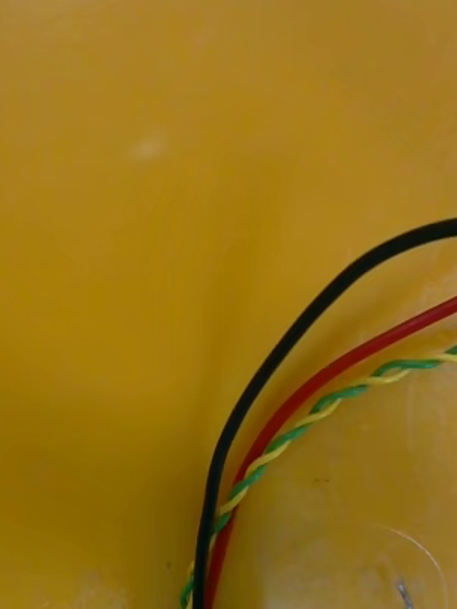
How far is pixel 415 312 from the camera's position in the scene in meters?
0.086

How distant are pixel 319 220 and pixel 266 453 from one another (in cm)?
3.5

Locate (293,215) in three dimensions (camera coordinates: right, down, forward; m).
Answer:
(0.009, -0.012, 0.082)

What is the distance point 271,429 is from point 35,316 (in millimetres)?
38

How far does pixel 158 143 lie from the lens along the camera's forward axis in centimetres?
8.0

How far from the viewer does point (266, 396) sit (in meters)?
0.087

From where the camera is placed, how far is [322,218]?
0.083m

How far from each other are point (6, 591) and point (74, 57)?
8.1 centimetres

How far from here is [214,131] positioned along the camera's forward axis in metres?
0.080

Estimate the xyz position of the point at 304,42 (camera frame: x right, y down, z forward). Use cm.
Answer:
(0.9, -3.3, 7.9)

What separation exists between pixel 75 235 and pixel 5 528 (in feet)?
0.155

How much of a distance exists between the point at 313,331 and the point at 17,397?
4.4cm

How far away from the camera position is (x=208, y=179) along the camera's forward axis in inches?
3.19

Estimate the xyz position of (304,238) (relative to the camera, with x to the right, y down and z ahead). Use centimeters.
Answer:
(1.0, -0.9, 8.3)

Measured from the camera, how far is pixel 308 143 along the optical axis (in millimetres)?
81

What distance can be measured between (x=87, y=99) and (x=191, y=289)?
0.092 feet

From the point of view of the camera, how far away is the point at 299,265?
0.084 m

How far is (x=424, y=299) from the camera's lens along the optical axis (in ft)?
0.280
